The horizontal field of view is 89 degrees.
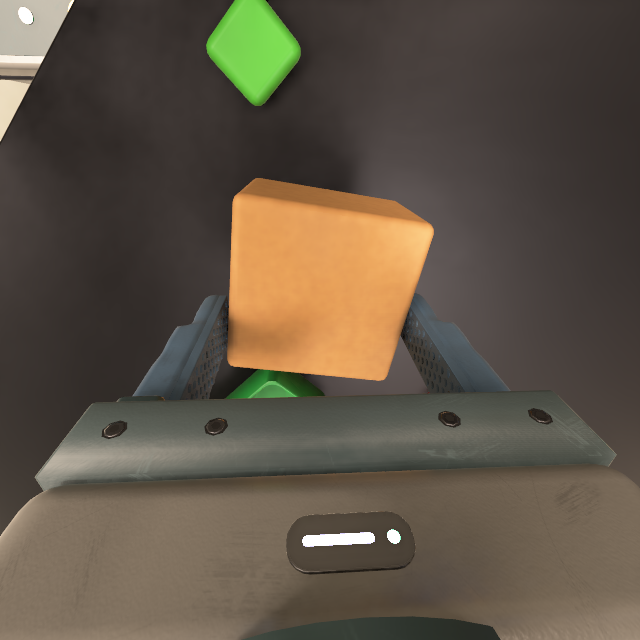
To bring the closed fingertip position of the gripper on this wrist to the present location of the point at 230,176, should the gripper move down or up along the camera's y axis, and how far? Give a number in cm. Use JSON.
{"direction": "up", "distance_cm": 9.1}

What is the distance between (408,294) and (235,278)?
0.07m

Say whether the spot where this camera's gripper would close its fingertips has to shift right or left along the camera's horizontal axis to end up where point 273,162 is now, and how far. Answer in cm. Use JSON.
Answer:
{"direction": "left", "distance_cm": 2.8}

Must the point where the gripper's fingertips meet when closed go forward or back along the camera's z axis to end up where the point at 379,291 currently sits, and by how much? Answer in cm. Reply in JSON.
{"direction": "back", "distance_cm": 2.4}

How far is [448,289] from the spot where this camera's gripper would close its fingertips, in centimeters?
14.7

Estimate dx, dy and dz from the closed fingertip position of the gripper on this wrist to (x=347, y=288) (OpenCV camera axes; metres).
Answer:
(0.014, -0.009, -0.026)

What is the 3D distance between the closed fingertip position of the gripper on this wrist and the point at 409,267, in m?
0.05

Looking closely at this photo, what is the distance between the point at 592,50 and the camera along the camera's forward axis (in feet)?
0.63

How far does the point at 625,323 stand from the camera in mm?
289

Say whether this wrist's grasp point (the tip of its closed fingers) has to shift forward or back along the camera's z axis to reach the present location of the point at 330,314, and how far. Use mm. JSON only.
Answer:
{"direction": "back", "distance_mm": 20}

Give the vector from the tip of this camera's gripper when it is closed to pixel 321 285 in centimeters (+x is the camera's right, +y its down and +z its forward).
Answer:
(0.3, -1.0, -2.7)

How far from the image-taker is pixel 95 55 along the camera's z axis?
0.18 metres

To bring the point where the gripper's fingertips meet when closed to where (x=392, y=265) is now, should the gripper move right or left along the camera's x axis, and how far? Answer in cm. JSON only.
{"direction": "right", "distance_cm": 3.2}

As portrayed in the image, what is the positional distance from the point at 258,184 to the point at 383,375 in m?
0.11

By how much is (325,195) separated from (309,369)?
3.22 inches

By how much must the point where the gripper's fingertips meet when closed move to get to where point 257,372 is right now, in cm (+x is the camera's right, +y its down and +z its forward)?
(-5.2, 5.0, 11.9)

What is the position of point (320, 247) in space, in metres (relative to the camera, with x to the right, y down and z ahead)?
(0.000, -0.029, 0.129)

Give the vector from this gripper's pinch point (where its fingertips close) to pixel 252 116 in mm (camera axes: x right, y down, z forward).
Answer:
(-39, -120, 36)

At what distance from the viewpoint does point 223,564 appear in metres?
0.05

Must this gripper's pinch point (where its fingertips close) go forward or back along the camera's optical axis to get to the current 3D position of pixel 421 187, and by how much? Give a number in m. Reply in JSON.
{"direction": "forward", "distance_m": 0.061}
